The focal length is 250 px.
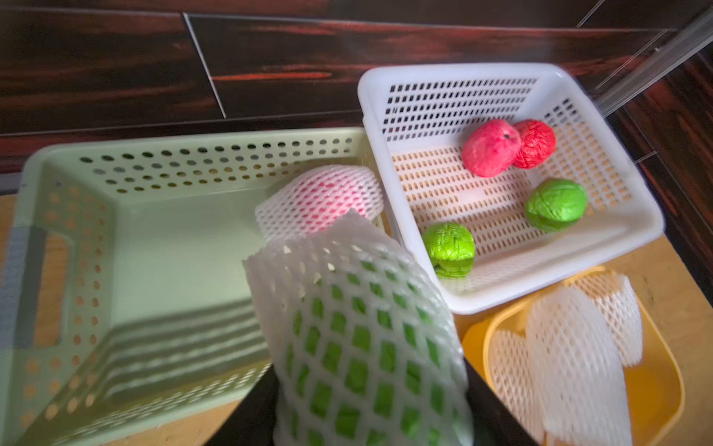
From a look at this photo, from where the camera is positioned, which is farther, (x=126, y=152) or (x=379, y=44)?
(x=379, y=44)

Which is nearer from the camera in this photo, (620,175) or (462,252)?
(462,252)

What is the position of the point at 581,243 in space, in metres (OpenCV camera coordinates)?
(0.265, 0.020, 0.306)

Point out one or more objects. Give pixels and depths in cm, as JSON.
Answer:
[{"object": "pale green basket", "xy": [77, 239], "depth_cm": 21.3}, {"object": "netted red apple", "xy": [320, 200], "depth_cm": 24.3}]

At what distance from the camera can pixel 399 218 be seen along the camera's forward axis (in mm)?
226

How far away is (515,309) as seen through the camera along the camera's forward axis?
27.1cm

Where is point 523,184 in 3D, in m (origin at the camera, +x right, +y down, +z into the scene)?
(0.262, -0.064, 0.416)

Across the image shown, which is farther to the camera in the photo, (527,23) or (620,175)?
(620,175)

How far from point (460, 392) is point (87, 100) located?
1.125ft

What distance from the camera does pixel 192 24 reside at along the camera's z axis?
19.2 cm

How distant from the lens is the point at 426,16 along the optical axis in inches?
9.57

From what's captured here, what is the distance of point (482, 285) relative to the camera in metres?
0.238

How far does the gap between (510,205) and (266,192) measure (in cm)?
36.1

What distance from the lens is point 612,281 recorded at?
304mm

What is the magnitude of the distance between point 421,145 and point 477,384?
0.357 m

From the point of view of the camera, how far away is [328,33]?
0.229 metres

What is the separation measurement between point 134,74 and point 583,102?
1.746 feet

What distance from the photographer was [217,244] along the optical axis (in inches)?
10.88
